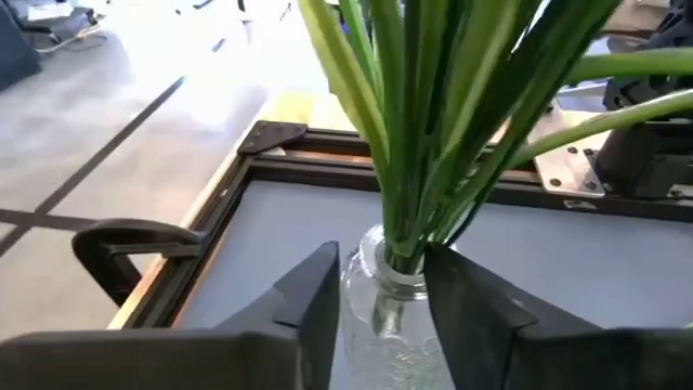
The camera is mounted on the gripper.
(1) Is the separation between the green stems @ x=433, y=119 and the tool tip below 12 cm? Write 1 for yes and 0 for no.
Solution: 1
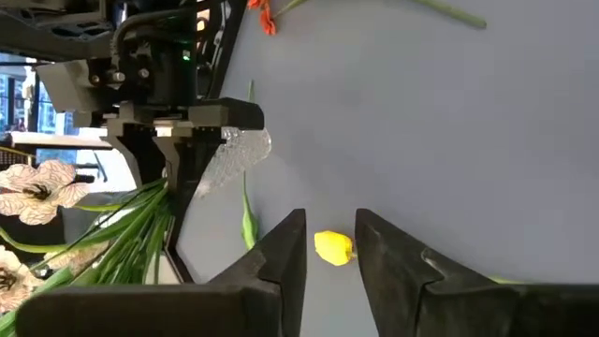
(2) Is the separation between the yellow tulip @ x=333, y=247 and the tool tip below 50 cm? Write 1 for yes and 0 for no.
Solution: 1
